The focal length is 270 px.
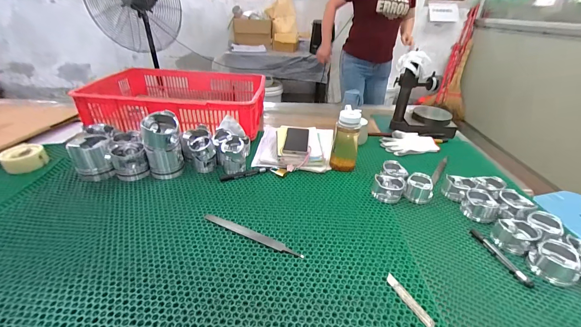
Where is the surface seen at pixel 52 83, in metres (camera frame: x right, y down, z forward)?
(-1.697, -0.570, 1.906)

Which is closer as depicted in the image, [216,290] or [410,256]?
[216,290]

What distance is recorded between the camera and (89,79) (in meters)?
2.087

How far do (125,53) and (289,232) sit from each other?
248.0 centimetres

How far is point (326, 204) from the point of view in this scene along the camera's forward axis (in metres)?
0.678

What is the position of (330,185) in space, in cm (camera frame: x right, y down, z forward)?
(11.2, 6.1, 74.9)

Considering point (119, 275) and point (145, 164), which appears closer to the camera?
point (119, 275)

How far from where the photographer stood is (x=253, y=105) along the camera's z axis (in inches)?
35.04

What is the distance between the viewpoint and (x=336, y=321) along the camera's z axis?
425 mm

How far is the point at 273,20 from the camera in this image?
2359mm

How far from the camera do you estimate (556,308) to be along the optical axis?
0.462 meters

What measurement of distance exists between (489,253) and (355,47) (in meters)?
1.393

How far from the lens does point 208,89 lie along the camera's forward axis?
47.22 inches

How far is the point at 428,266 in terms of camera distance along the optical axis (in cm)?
52.8

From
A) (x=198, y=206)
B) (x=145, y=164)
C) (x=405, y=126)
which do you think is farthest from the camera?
(x=405, y=126)

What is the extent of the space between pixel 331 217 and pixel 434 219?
0.836 ft

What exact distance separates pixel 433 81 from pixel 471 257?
0.707m

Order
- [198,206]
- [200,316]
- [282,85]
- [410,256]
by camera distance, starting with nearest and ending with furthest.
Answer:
[200,316], [410,256], [198,206], [282,85]

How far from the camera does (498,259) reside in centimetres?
54.5

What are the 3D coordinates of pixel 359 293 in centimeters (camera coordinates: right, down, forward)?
(12.1, 22.7, 46.9)

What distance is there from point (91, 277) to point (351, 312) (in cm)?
46.6

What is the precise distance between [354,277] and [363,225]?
0.144 m

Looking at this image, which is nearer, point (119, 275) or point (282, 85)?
point (119, 275)
